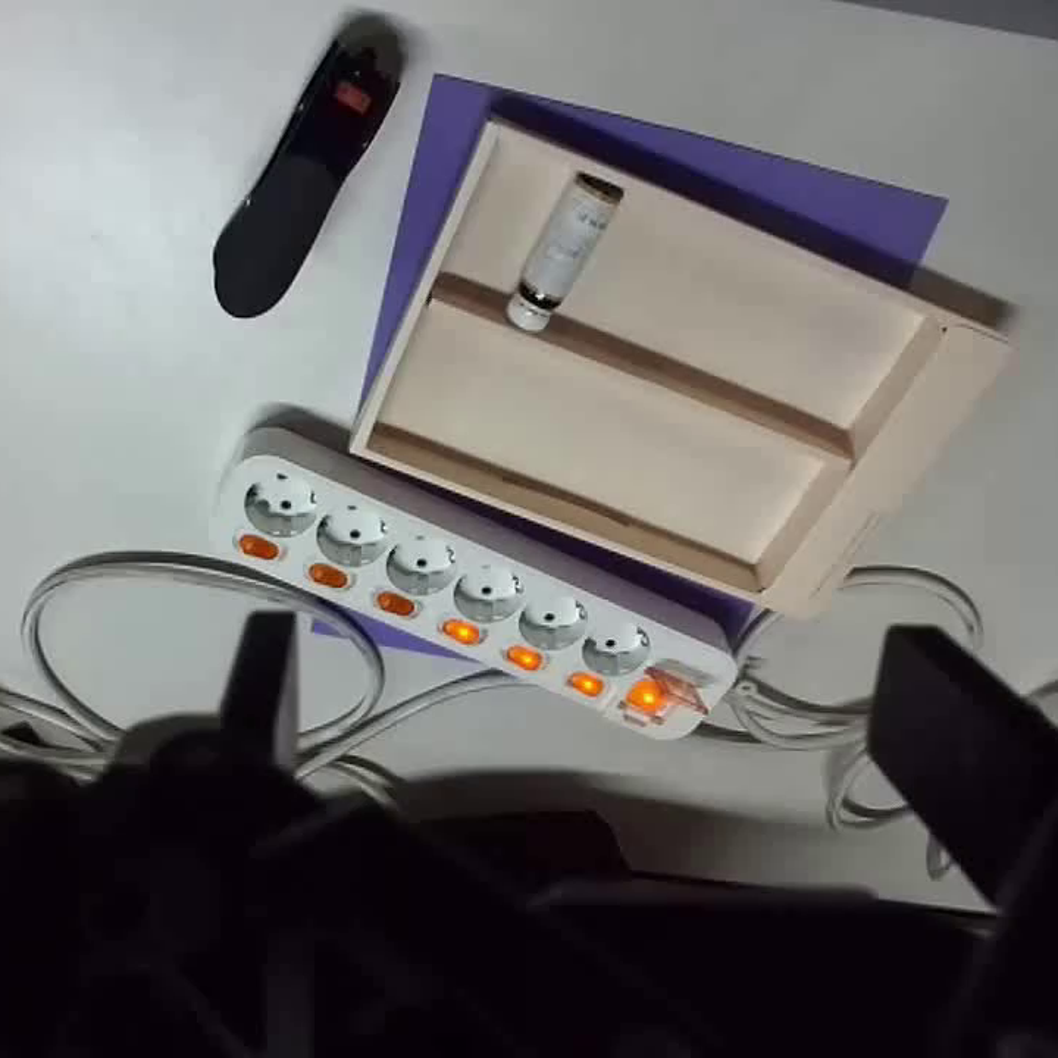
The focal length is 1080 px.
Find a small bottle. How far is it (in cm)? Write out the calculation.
Pixel: (591, 196)
Edges: (519, 328), (601, 180)
Size in the image = sqrt((601 - 519)**2 + (328 - 180)**2) = 169 px
Real size ~ 7.9 cm
Depth = focal length * real size / size in the image = 1080 * 7.9 / 169 = 50.5 cm
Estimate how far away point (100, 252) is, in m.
0.534
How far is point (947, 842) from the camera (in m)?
0.140
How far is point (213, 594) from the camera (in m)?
0.644
